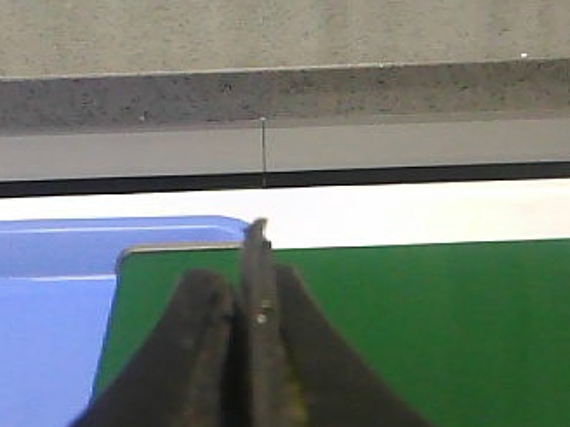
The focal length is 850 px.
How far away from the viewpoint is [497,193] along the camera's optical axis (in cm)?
60.4

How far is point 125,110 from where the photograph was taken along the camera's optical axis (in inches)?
22.99

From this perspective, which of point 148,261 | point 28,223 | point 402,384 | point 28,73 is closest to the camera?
point 402,384

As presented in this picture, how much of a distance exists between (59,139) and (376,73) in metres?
0.228

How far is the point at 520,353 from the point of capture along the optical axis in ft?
1.231

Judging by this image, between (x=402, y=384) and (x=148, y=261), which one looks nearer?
(x=402, y=384)

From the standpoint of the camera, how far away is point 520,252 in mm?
435

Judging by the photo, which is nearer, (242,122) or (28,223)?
(28,223)

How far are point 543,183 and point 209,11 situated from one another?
0.287 m

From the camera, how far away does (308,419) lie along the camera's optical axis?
0.080m

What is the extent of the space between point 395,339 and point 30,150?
1.091 feet

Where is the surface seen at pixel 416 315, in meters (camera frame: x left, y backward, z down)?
(-0.059, -0.397, 0.045)

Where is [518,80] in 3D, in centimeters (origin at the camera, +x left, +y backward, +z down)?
(-15.8, -58.3, -9.0)

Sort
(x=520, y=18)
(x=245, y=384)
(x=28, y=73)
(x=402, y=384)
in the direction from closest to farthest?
(x=245, y=384), (x=402, y=384), (x=28, y=73), (x=520, y=18)

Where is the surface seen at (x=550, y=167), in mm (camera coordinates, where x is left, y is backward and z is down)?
(-191, -631, -34)

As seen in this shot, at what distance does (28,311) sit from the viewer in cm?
50.3

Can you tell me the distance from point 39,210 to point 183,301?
0.521m

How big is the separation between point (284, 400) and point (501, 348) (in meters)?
0.310

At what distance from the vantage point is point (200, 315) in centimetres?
10.1

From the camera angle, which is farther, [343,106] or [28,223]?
[343,106]

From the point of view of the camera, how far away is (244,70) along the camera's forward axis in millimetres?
573

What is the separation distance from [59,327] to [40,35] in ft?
0.842

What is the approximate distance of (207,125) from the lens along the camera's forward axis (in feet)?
1.953
